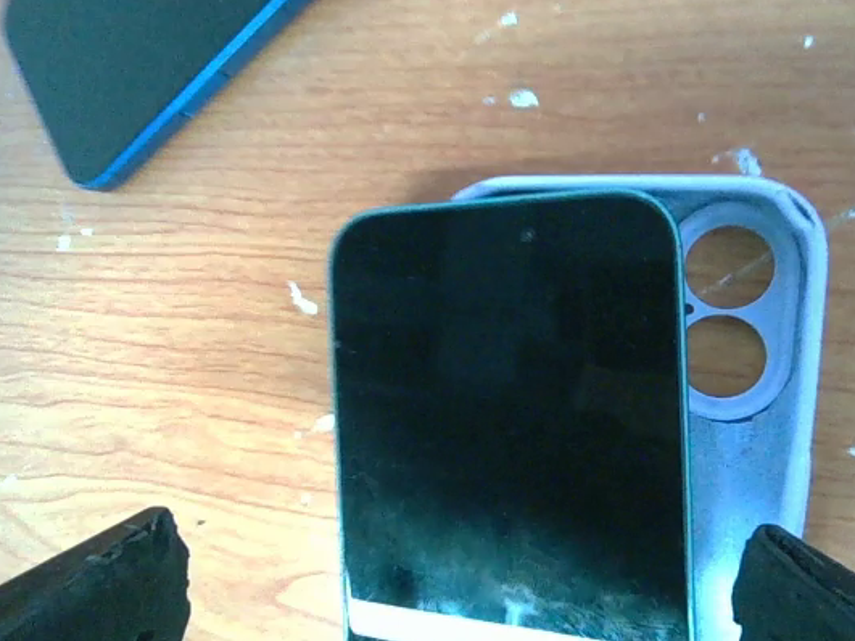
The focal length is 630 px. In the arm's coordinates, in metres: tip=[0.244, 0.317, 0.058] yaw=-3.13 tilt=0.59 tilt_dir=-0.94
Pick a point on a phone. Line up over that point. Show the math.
Phone: at (511, 380)
Going straight down, the gripper lands at: (520, 494)
Error right in the image ≈ -0.002 m
Error up in the image ≈ 0.022 m
Image right, in the arm's axes = (cos(yaw), sin(yaw)) = (cos(-3.13), sin(-3.13)) = (-1.000, -0.012)
Image up, in the arm's axes = (-sin(yaw), cos(yaw)) = (0.012, -1.000)
Move = error right × image right + error up × image up = -0.002 × (-1.000, -0.012) + 0.022 × (0.012, -1.000) = (0.002, -0.022) m
Goal = tip + move = (0.244, 0.317) + (0.002, -0.022) = (0.246, 0.295) m
Distance to move = √(0.002² + (-0.022)²) = 0.022 m
Lined up before the move (within 0.02 m)? 0.022 ≥ 0.02, so no
